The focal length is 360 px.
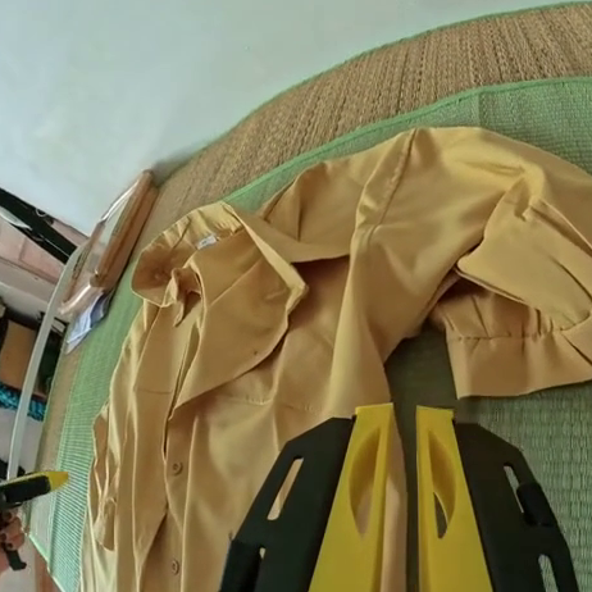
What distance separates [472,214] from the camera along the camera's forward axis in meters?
0.255

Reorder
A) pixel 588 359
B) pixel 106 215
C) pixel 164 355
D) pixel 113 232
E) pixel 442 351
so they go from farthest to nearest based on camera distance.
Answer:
1. pixel 106 215
2. pixel 113 232
3. pixel 164 355
4. pixel 442 351
5. pixel 588 359

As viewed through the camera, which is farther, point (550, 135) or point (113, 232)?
point (113, 232)

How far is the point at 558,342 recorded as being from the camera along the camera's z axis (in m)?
0.175

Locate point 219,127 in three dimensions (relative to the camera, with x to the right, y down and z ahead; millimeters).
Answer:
(-197, -410, 870)

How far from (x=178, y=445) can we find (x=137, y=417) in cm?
12.6

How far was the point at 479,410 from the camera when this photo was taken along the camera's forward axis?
195 millimetres

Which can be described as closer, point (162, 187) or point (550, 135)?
point (550, 135)

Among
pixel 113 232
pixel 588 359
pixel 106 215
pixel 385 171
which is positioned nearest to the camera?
pixel 588 359

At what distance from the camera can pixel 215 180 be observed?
73.8 cm

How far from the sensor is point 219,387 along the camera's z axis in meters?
0.366

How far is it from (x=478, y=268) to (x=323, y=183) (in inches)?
10.60

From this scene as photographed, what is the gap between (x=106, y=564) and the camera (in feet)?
1.307

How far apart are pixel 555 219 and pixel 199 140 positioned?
0.909 metres

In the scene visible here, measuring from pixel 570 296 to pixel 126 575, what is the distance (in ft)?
1.766

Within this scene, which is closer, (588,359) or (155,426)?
(588,359)

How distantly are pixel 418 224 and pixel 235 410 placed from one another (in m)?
0.231

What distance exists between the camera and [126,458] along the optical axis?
45.4 centimetres

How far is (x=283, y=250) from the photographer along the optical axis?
1.237ft

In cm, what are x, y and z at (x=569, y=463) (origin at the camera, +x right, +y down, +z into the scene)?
(15.0, 8.5, 14.3)

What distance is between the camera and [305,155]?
1.740 ft

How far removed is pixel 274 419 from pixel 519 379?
196 mm

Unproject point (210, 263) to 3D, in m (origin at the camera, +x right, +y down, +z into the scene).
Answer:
(-0.110, -0.045, 0.481)
